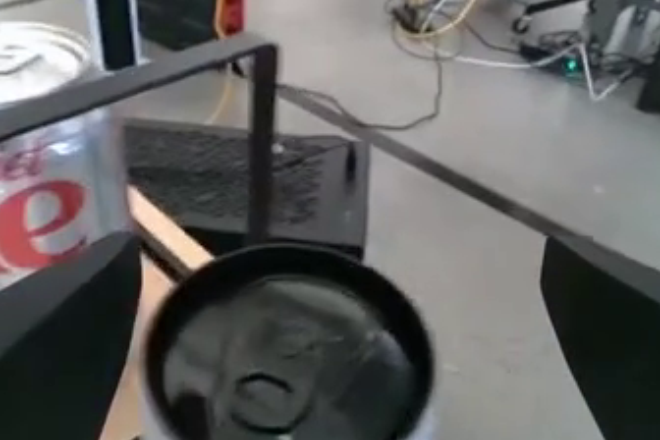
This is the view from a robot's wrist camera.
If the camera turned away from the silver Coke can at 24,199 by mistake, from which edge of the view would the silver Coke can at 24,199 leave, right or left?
left
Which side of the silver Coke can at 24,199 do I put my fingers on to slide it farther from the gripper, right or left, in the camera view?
right
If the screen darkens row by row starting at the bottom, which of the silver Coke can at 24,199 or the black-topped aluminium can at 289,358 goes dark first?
the black-topped aluminium can
